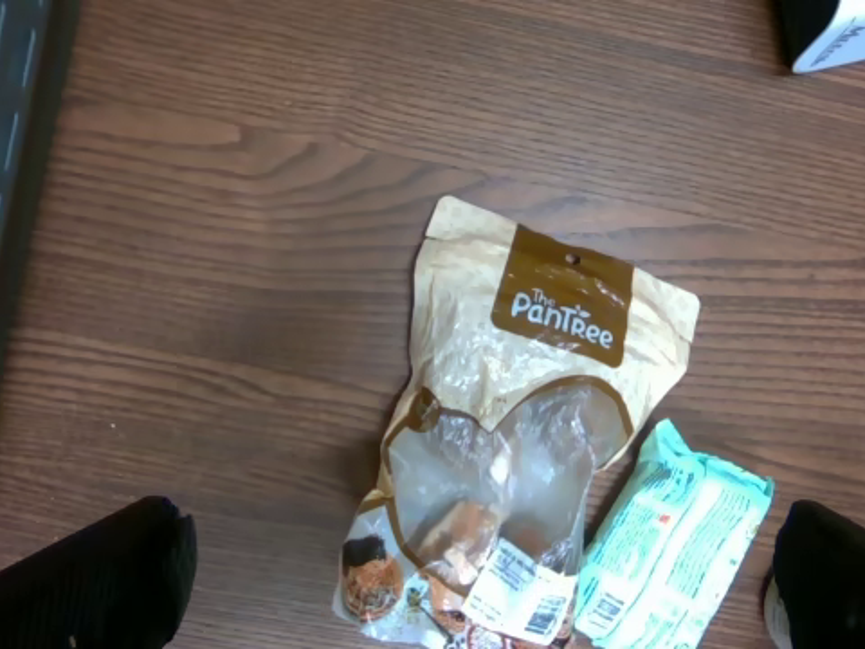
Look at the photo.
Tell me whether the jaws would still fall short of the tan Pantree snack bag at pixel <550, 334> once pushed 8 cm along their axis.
yes
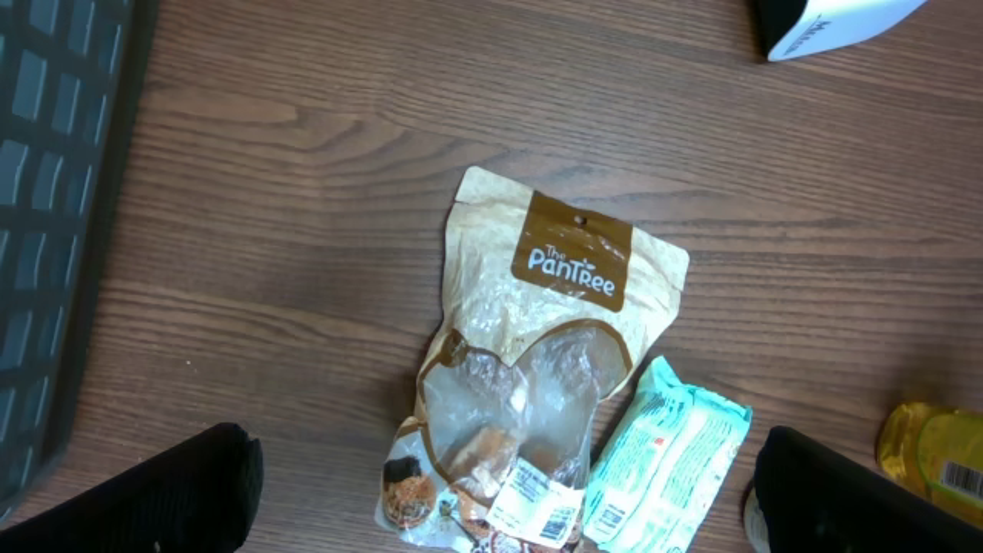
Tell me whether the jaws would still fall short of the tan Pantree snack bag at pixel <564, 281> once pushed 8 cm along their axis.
yes
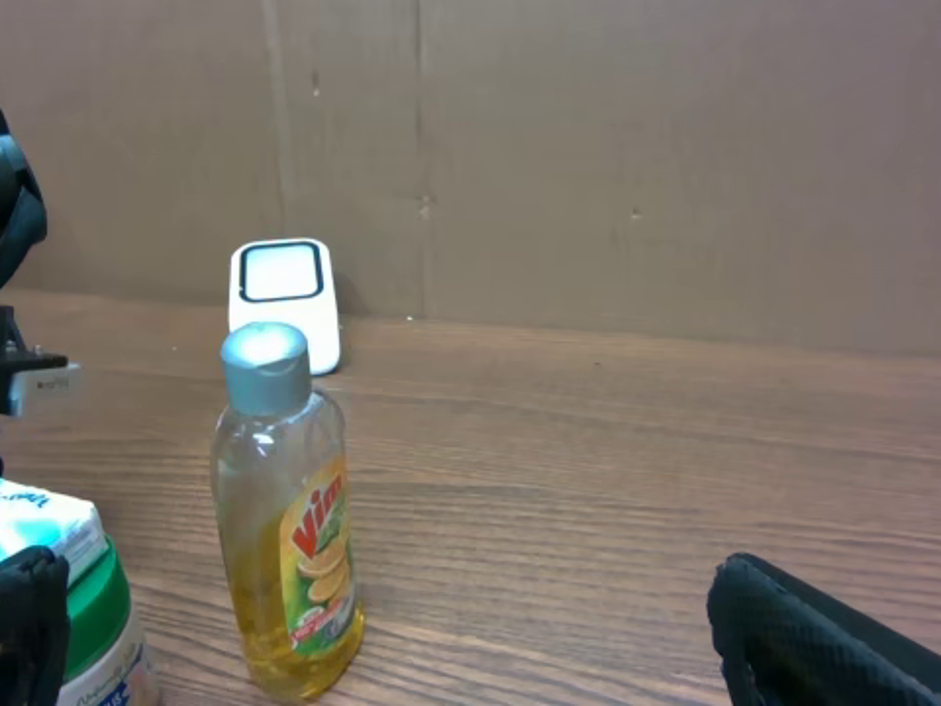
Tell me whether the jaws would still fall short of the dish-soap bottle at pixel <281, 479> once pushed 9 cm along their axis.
yes
